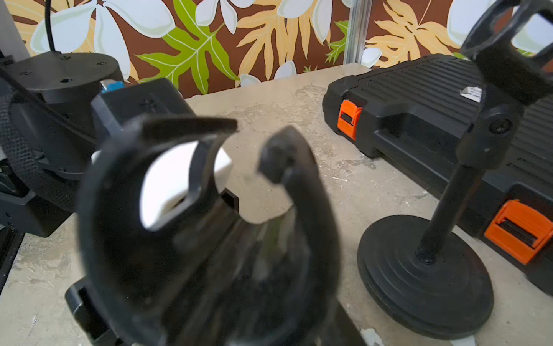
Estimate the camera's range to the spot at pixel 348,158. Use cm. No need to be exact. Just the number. 40
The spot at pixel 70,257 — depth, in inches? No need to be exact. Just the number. 11
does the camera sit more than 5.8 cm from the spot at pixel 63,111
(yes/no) yes
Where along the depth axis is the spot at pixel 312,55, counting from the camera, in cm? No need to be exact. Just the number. 71
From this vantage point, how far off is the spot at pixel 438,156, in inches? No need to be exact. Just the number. 13
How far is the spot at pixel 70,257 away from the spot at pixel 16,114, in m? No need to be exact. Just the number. 0.20
